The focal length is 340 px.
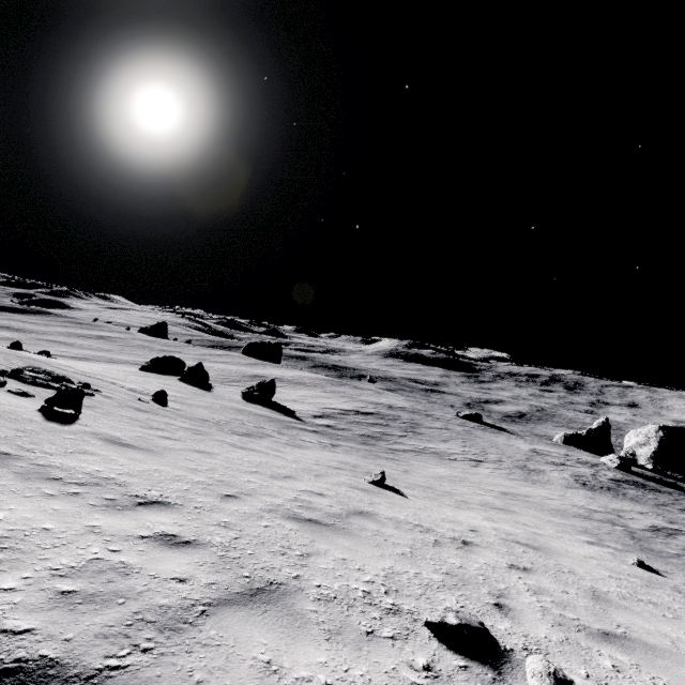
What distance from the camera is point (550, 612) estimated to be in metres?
4.53

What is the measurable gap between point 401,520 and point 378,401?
36686mm

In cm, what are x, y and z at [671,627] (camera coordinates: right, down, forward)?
(491, 426, 511)

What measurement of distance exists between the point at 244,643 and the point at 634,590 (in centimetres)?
799

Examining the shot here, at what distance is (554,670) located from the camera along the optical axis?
112 inches

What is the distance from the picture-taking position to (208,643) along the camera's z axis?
2.28m

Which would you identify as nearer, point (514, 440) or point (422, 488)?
point (422, 488)

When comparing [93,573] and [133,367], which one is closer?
[93,573]

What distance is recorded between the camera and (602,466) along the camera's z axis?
102ft

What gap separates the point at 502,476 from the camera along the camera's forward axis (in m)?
19.2

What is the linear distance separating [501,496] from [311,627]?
47.2ft

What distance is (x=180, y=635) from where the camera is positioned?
7.50 feet

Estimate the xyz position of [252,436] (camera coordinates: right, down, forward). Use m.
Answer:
(-3.74, 3.87, 14.16)

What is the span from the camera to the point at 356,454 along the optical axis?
16.6 metres

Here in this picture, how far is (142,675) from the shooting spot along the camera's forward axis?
1902mm

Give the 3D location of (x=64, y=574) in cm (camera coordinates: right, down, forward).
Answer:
(-207, 173, 255)

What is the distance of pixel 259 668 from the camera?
2.20 meters

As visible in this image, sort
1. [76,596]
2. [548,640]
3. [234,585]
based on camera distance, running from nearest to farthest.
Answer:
[76,596] < [234,585] < [548,640]

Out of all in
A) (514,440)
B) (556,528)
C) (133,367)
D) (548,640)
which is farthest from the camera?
(133,367)

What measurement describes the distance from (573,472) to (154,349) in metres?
78.4

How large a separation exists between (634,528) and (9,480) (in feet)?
62.8

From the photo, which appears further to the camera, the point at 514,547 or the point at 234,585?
the point at 514,547

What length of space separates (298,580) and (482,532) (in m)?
6.47
